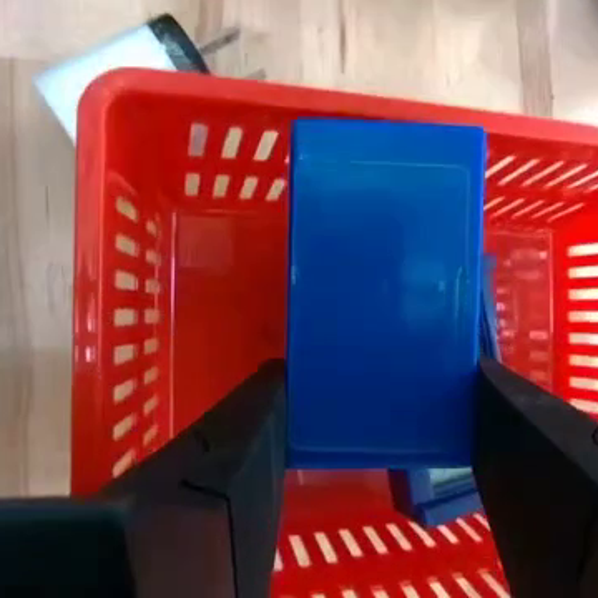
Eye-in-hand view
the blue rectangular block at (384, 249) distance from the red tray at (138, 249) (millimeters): 52
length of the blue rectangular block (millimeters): 62
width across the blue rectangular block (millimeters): 34
